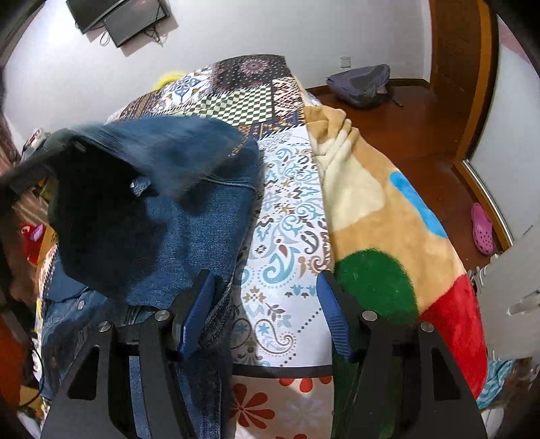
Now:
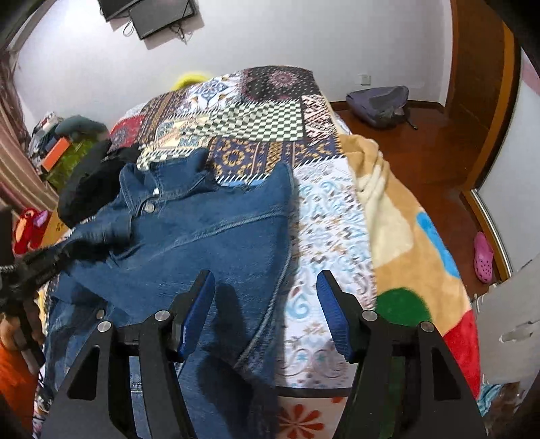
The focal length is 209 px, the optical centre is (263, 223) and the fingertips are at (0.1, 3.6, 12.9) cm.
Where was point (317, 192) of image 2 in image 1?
[271, 160]
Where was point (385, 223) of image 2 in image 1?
[350, 184]
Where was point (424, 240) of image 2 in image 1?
[398, 198]
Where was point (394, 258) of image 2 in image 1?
[361, 218]
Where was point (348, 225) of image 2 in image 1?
[299, 184]
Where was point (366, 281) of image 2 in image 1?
[316, 240]
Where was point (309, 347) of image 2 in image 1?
[249, 316]
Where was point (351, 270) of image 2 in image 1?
[299, 228]
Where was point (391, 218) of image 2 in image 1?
[358, 179]
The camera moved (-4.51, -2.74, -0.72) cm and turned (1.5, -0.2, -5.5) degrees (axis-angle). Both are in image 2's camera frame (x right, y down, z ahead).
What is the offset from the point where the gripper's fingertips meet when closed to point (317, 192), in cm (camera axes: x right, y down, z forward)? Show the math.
Same point in image 1: (271, 160)
Lens distortion: small
Without the rotation = (271, 160) rotated by (-1.5, 0.2, 5.5) degrees = (277, 167)
Parallax in x = 277 - 317 = -40 px
Pixels from centre = 277 - 263 = 14 px
Depth = (focal length * move right - pixels from centre * move ahead) / parallax = (209 * (-4.51) - 14 * (-0.72)) / (-40) = (-942.59 - (-10.08)) / (-40) = -932.51 / (-40) = 23.3 cm
Right of the camera ~ 6.2 cm
Down from the camera ~ -3.6 cm
Offset = (right, down, depth) - fingertips = (6.2, -3.6, 23.3) - (0.1, 3.6, 12.9) = (6.1, -7.2, 10.4) cm
Is that point where the fingertips would close? no
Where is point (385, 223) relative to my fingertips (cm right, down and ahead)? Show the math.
Same point in image 1: (350, 184)
Lens distortion: too large to triangulate
Estimated depth ~ 21.5 cm
Right of the camera ~ 14.3 cm
Down from the camera ~ -0.1 cm
Offset = (right, down, depth) - fingertips = (14.3, -0.1, 21.5) - (0.1, 3.6, 12.9) = (14.2, -3.7, 8.6) cm
Is that point where the fingertips would close? no
